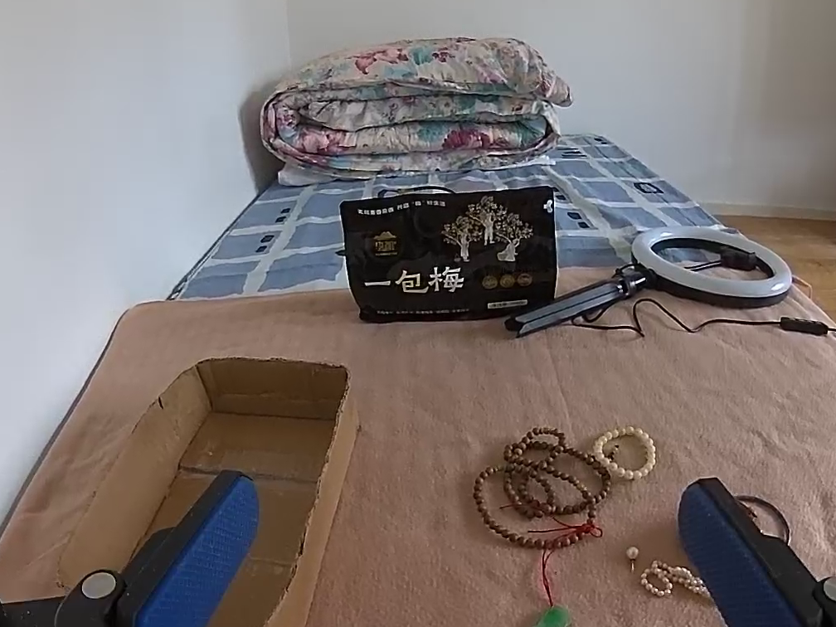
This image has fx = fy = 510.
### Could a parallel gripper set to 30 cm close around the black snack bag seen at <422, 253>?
yes

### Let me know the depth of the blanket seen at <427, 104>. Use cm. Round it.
112 cm

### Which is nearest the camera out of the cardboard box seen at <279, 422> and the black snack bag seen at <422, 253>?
the cardboard box

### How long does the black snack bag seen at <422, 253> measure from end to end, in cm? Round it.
24 cm

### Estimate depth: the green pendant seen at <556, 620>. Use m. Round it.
0.29 m

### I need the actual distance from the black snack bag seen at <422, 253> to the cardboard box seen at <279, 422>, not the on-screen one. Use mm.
242 mm

